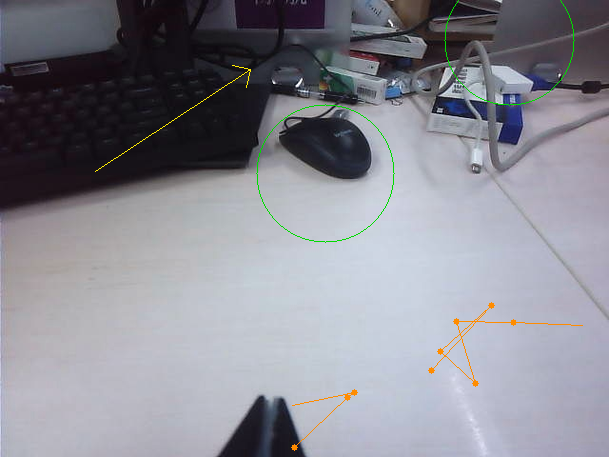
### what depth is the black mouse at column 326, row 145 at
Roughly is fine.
407mm

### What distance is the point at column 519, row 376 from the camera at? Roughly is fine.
241mm

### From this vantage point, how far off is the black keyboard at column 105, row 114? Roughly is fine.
404mm

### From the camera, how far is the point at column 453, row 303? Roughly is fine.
284mm

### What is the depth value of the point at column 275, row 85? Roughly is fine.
582mm

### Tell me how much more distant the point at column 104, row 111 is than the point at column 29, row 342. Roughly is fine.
150mm

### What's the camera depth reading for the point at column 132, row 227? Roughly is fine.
347mm

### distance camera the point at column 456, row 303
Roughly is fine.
284mm

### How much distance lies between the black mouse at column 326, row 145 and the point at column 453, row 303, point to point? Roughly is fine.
195mm

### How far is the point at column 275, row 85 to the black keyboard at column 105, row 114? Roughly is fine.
244mm

